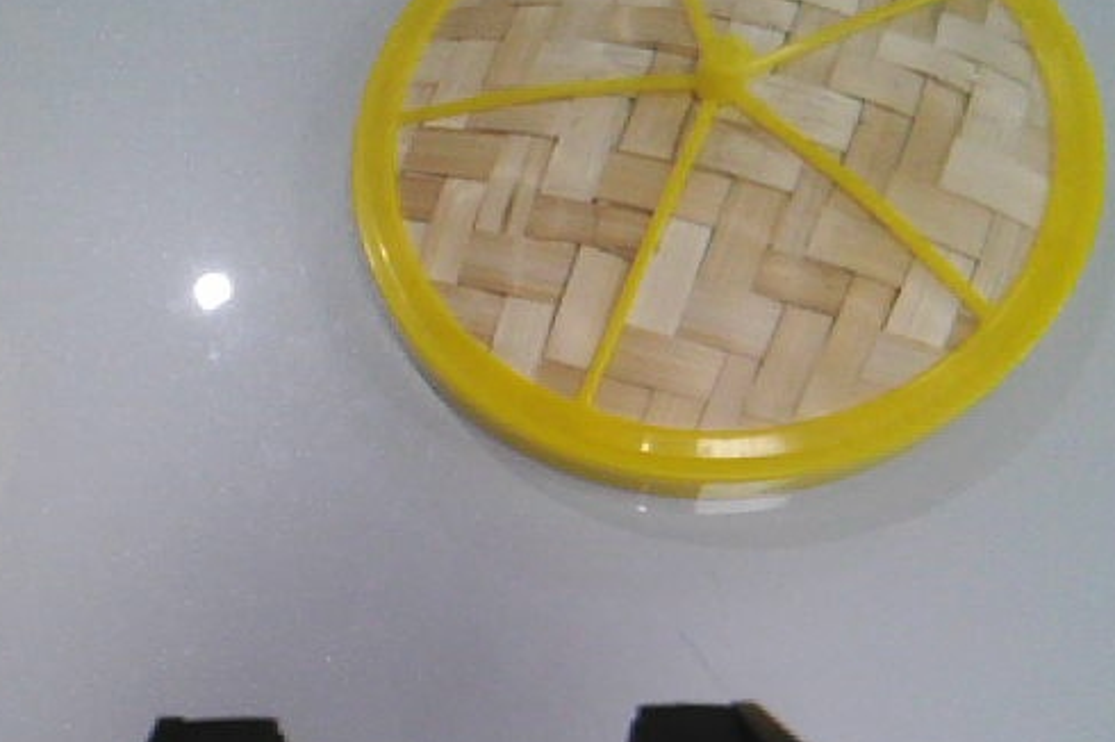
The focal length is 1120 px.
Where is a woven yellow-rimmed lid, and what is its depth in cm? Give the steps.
Location: (715, 231)
Edge pixels: (362, 232), (1093, 232)
Span in pixels = 1093 - 362 = 731 px
Physical span: about 20.8 cm
Depth = focal length * physical span / span in pixels = 1120 * 20.8 / 731 = 31.9 cm
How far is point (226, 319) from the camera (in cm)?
36.3
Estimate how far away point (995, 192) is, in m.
0.317
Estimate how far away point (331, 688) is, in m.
0.322
